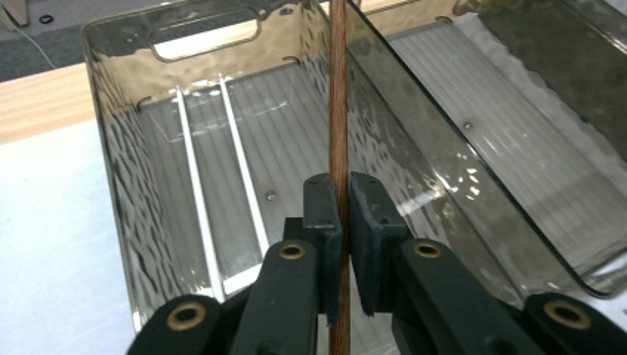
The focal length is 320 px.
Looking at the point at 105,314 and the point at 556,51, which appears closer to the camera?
the point at 105,314

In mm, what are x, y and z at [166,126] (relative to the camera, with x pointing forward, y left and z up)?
(261, 120, 42)

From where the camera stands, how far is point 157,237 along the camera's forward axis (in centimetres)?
19.1

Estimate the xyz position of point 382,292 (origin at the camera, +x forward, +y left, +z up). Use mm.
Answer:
(78, -17, -28)

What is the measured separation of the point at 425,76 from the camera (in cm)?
29.9

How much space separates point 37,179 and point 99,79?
0.341 feet

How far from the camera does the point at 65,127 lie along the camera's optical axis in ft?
0.850

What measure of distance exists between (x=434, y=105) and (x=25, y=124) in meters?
0.317

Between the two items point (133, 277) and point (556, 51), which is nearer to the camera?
point (133, 277)

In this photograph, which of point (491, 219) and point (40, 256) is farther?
point (40, 256)

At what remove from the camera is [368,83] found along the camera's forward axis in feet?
0.654

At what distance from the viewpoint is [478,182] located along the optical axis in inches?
6.94

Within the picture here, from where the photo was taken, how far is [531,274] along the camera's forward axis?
168 millimetres

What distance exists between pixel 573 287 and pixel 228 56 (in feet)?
0.914

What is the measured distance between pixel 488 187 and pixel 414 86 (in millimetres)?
74

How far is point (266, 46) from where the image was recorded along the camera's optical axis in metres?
0.282

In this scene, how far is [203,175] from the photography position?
242 mm
